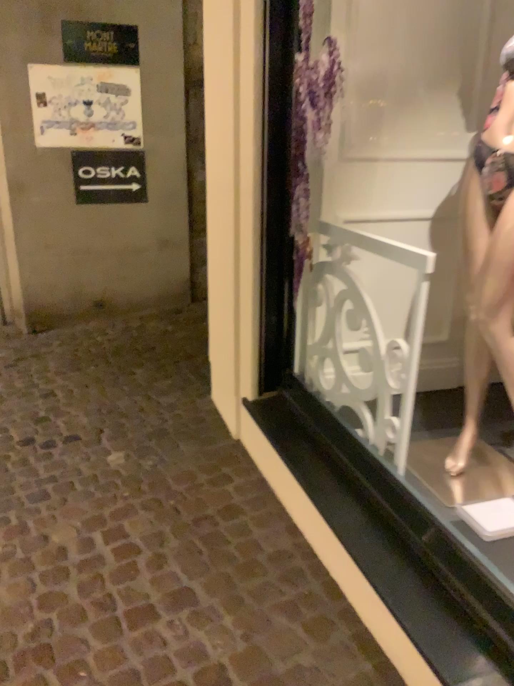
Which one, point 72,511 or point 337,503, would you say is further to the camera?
point 72,511

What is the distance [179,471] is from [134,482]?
20cm

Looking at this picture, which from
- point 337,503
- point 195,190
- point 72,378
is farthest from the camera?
point 195,190

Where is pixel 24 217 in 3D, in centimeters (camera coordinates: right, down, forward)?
(-177, -90, 439)

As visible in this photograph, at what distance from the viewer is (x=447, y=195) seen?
2379 millimetres

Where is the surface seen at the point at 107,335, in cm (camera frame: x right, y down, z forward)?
(-113, 0, 437)

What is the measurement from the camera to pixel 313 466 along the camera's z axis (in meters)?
2.06

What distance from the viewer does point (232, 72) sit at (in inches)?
90.1

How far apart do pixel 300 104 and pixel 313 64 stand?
0.14 metres

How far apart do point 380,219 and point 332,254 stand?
0.33m

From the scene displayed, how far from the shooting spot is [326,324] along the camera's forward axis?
2.39 metres

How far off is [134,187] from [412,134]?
9.45 ft

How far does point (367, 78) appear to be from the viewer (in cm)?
213

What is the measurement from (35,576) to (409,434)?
1794 mm

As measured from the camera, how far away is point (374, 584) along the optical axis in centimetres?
155

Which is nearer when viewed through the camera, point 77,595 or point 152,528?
point 77,595

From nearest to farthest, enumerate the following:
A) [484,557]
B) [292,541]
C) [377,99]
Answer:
1. [484,557]
2. [292,541]
3. [377,99]

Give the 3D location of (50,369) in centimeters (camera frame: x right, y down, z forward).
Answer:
(-134, 22, 376)

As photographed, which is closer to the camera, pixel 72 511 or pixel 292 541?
pixel 292 541

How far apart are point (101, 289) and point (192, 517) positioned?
2.97 metres

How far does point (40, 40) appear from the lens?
13.4 feet

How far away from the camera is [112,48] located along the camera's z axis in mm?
4242

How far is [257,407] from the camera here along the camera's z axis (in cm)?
249
